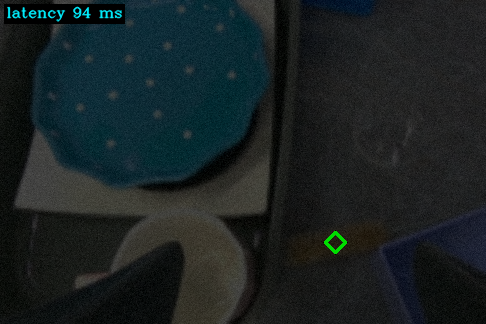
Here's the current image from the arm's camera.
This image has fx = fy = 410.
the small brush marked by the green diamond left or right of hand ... right
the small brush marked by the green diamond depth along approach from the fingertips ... 11 centimetres
